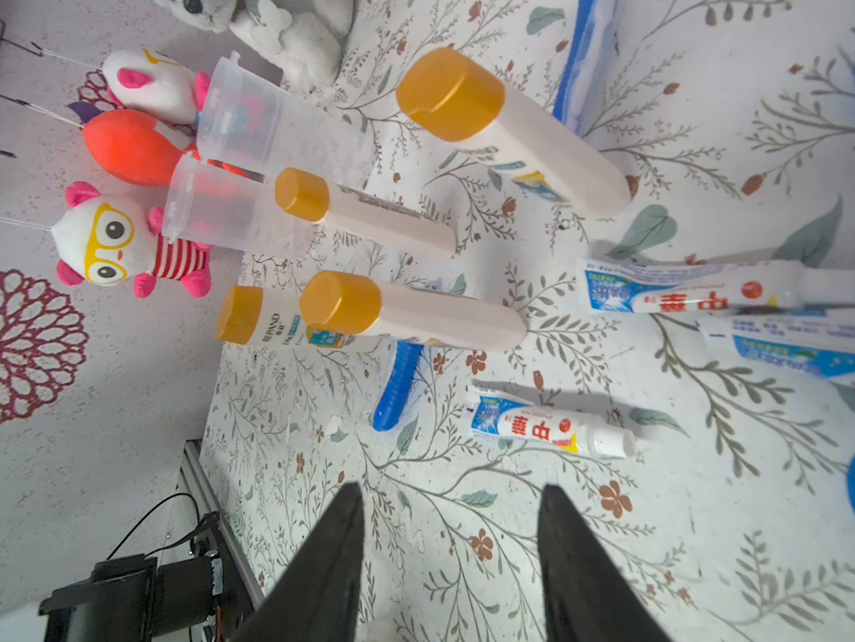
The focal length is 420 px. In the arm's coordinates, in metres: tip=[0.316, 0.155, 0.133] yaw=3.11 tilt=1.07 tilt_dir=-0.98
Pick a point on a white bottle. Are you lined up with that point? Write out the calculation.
White bottle: at (457, 100)
Going straight down, the gripper lands at: (668, 474)
Error right in the image: about -0.002 m
Error up in the image: about 0.110 m
Image right, in the arm's axes = (cos(yaw), sin(yaw)) = (cos(3.11), sin(3.11)) = (-1.000, 0.032)
Image up, in the arm's axes = (-sin(yaw), cos(yaw)) = (-0.032, -1.000)
Move = error right * image right + error up * image up = -0.002 * (-1.000, 0.032) + 0.110 * (-0.032, -1.000) = (-0.002, -0.110) m
New position = tip + move = (0.316, 0.155) + (-0.002, -0.110) = (0.314, 0.045) m
Distance to move = sqrt((-0.002)^2 + (-0.110)^2) = 0.110 m
Lined up (within 0.02 m)? 0.110 >= 0.02, so no
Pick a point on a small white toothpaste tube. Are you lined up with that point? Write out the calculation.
Small white toothpaste tube: at (506, 416)
Going straight down, the gripper lands at: (668, 474)
Error right in the image: about -0.072 m
Error up in the image: about 0.022 m
Image right, in the arm's axes = (cos(yaw), sin(yaw)) = (cos(3.11), sin(3.11)) = (-1.000, 0.032)
Image up, in the arm's axes = (-sin(yaw), cos(yaw)) = (-0.032, -1.000)
Move = error right * image right + error up * image up = -0.072 * (-1.000, 0.032) + 0.022 * (-0.032, -1.000) = (0.071, -0.024) m
New position = tip + move = (0.316, 0.155) + (0.071, -0.024) = (0.387, 0.131) m
Distance to move = sqrt(0.071^2 + (-0.024)^2) = 0.075 m
Lined up (within 0.02 m)? 0.075 >= 0.02, so no
